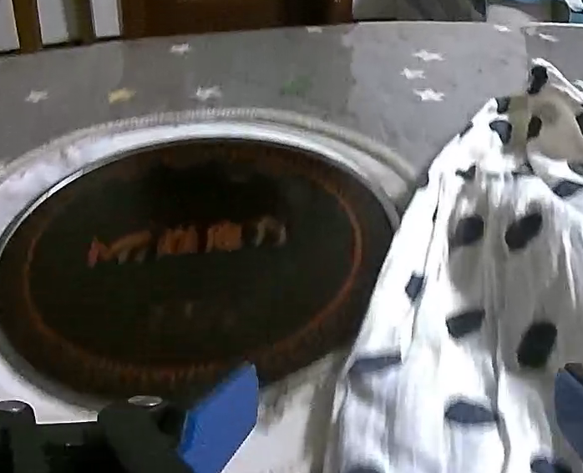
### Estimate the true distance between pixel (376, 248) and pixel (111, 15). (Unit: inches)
Around 85.1 inches

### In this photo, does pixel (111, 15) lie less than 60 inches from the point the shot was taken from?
No

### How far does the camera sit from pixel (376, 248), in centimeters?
Around 33.1 centimeters

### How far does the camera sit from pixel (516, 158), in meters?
Around 0.352 meters

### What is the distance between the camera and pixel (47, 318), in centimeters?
Around 29.4 centimeters

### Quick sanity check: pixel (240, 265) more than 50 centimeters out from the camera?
No

